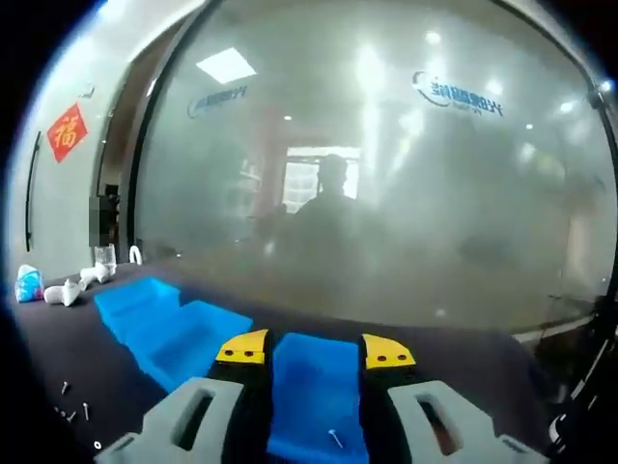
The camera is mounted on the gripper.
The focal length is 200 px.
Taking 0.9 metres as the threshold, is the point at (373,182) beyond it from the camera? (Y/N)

N

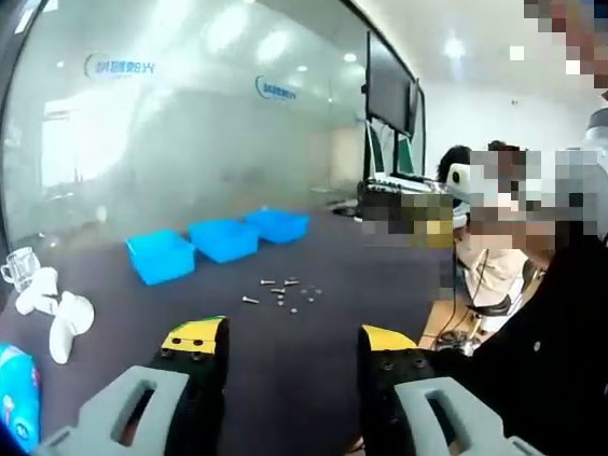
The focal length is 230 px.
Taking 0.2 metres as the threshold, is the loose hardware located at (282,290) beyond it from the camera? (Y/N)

Y

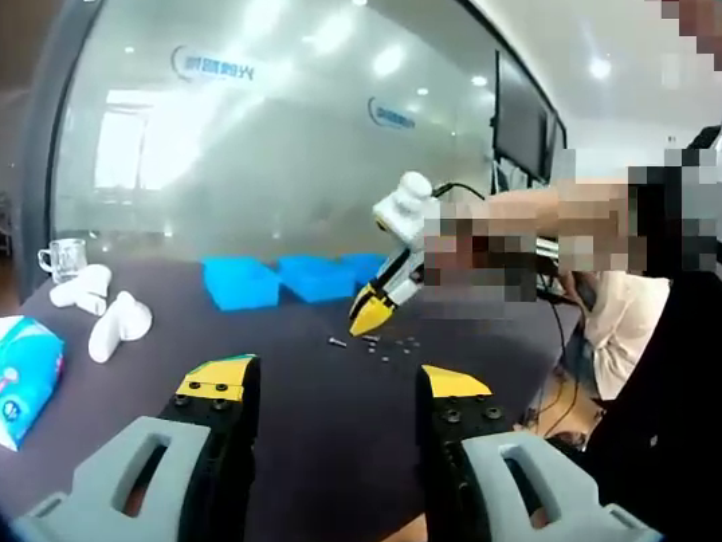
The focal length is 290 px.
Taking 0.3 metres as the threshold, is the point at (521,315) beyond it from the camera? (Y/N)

Y

